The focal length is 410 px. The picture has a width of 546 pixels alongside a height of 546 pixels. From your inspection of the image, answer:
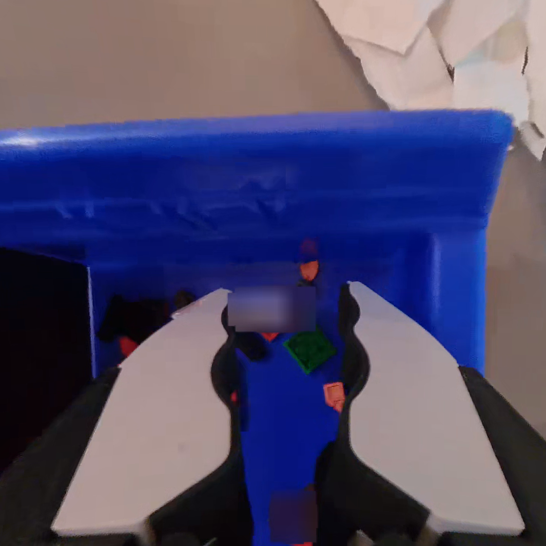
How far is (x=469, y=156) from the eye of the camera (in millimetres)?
80

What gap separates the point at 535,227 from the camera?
0.166m

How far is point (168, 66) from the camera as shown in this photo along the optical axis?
191 millimetres

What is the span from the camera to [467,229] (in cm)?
11.4

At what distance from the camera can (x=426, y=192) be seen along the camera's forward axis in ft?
0.320

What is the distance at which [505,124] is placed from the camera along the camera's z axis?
0.241 feet

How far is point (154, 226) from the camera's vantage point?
12.7cm

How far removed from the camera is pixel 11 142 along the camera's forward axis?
3.21 inches
